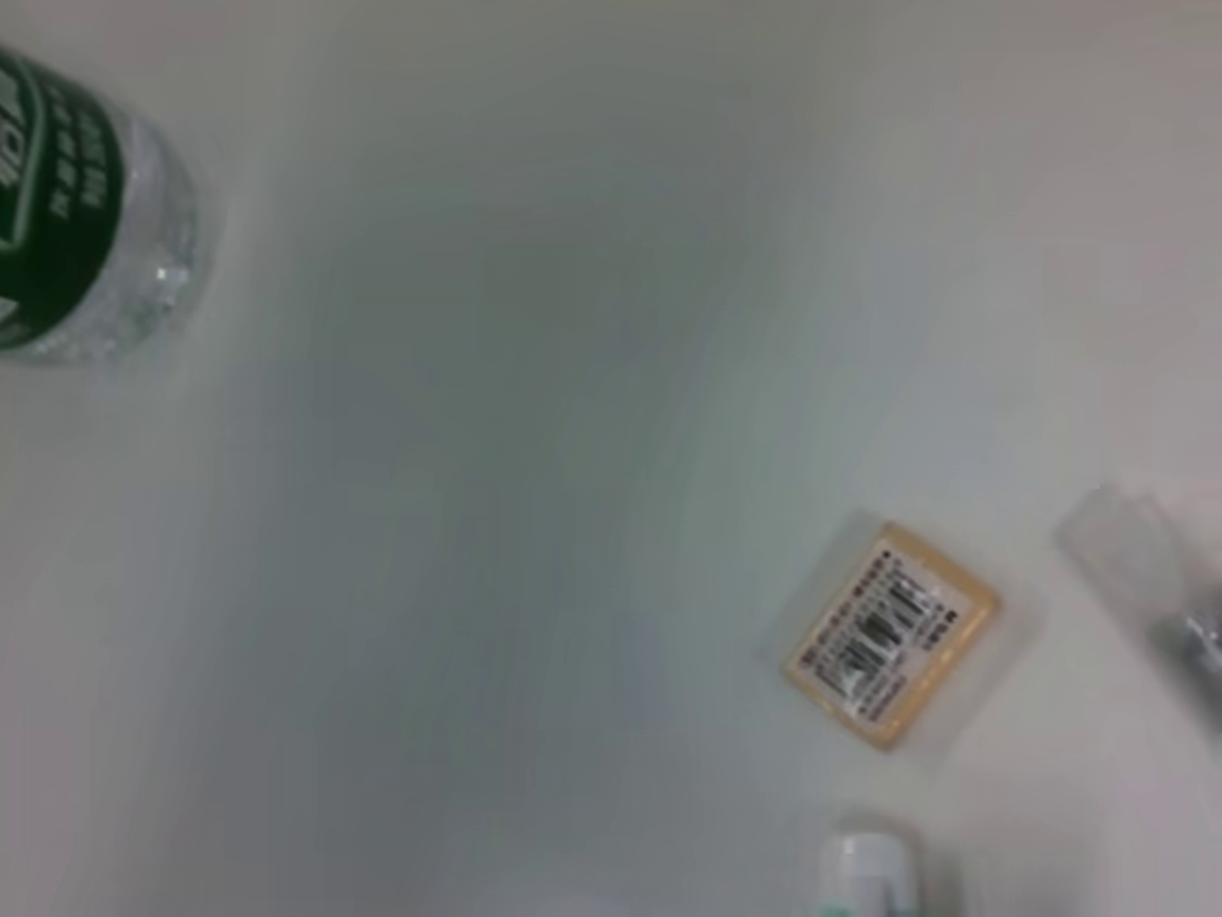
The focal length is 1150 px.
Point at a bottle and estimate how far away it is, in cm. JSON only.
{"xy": [77, 213], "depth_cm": 21.9}
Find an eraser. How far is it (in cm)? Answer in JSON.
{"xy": [888, 633], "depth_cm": 18.9}
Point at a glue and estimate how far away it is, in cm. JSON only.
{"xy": [1127, 537], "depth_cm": 19.0}
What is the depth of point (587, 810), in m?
0.214
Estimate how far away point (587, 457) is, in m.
0.222
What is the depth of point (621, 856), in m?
0.211
